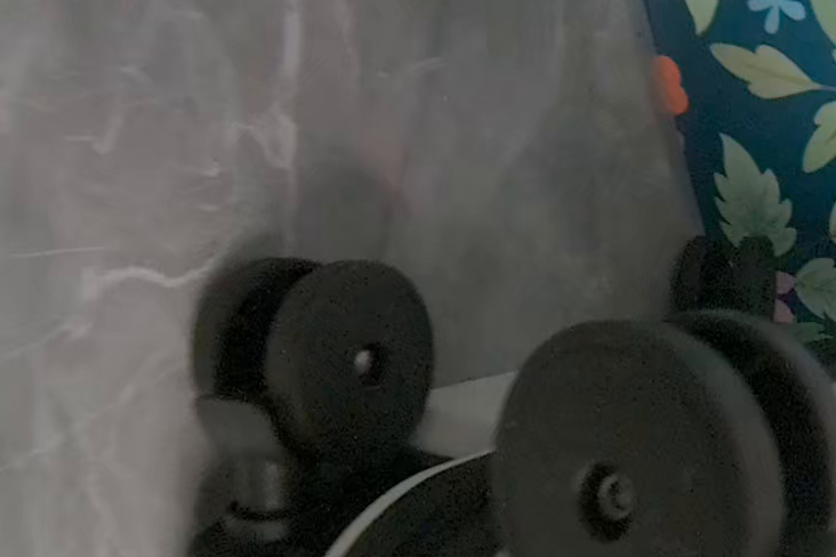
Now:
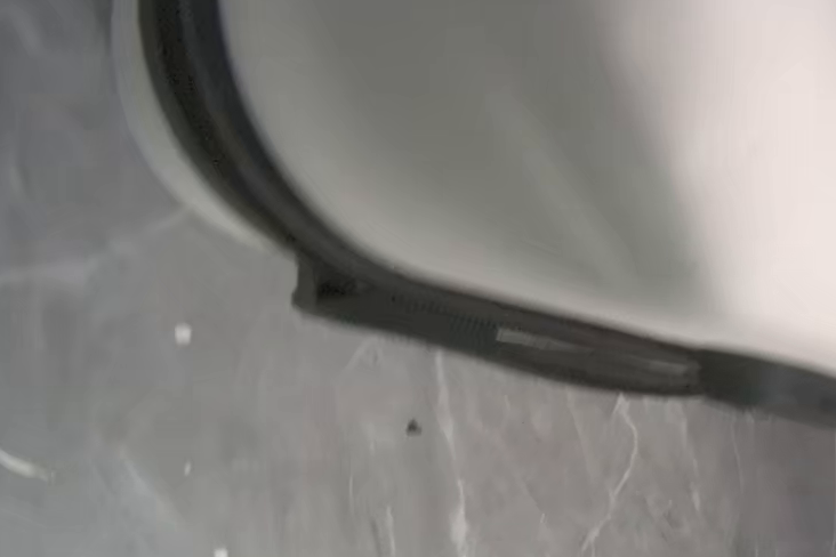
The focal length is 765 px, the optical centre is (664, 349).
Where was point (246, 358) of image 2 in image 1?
out of view
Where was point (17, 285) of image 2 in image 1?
out of view
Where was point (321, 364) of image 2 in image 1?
out of view
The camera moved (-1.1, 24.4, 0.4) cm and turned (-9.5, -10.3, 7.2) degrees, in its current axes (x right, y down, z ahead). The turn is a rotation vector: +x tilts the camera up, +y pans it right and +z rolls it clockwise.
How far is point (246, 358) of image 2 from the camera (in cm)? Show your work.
Match in image 1: out of view, so can't triangulate
Estimated depth ≈ 24.6 cm
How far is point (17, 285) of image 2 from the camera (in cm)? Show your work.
Match in image 1: out of view, so can't triangulate
Estimated depth ≈ 20.3 cm
